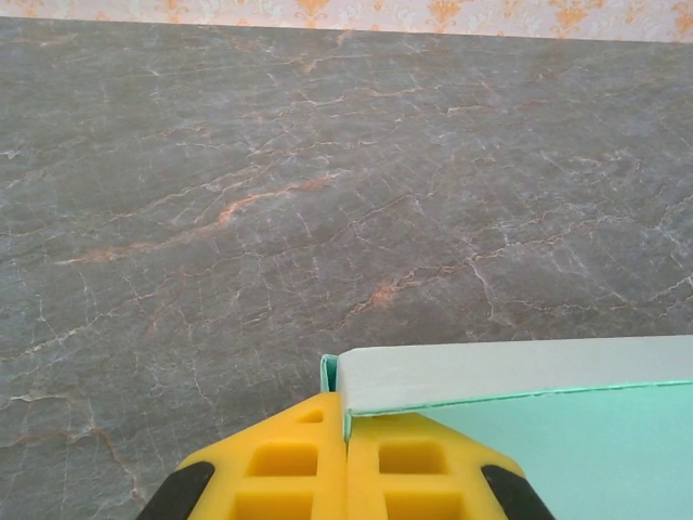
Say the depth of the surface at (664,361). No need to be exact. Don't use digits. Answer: ten centimetres
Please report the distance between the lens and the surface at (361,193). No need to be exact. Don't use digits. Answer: thirty centimetres
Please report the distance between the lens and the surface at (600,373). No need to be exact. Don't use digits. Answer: nine centimetres
